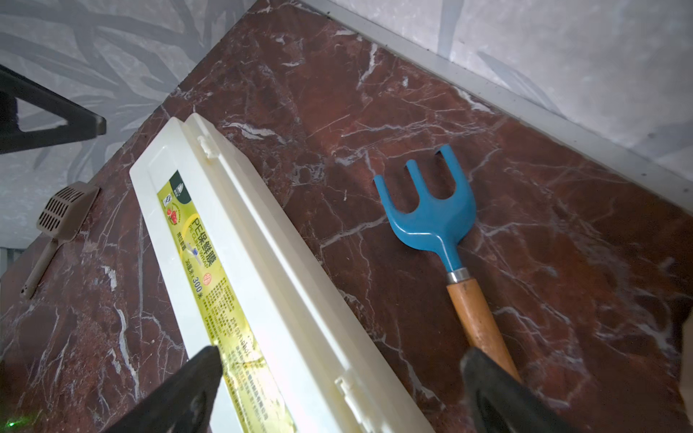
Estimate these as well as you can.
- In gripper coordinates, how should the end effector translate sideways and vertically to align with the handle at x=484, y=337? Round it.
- right by 0.10m, then down by 0.06m
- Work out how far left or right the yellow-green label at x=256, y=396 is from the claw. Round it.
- left by 0.05m
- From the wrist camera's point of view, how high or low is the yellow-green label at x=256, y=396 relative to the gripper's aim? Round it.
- down by 0.06m
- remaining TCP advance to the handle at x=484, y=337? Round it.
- about 0.05m
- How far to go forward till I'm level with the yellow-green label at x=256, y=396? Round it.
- about 0.02m
